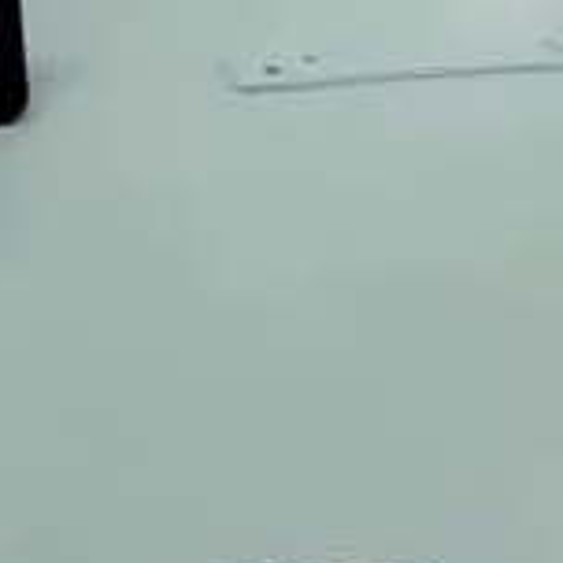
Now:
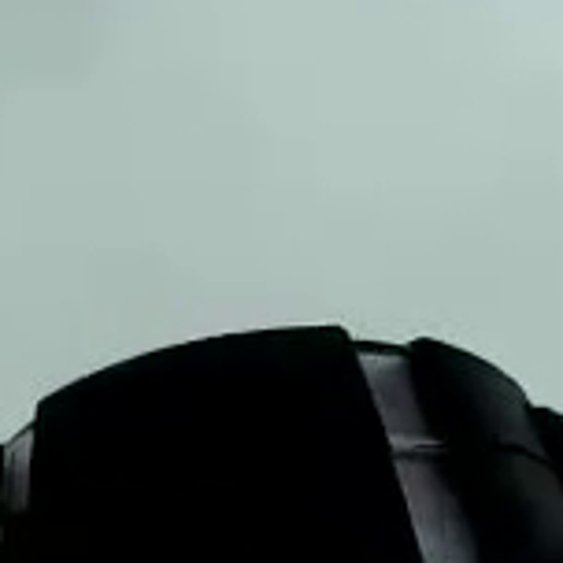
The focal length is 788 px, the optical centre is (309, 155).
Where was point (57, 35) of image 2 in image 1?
[5, 220]
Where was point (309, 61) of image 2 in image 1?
[239, 222]
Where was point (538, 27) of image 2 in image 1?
[451, 147]
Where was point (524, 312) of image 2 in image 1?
[453, 454]
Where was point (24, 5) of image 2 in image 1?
out of view
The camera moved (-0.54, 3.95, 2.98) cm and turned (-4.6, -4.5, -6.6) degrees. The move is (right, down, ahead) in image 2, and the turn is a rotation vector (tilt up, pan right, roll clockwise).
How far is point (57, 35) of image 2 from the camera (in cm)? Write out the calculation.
In image 1: (5, 220)
Lens distortion: too large to triangulate
Estimated depth ~ 32.9 cm
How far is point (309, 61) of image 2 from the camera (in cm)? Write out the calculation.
In image 1: (239, 222)
Lens distortion: small
Without the rotation = (239, 222) rotated by (4.6, 4.5, 6.6) degrees = (298, 154)
Disparity in y = 154 - 61 = 93 px
Pixels from centre = 154 - 155 = -1 px
Depth = (focal length * move down - pixels from centre * move ahead) / disparity = (788 * 3.95 - (-1) * 2.98) / 93 = (3112.6 - (-2.98)) / 93 = 3115.58 / 93 = 33.5 cm
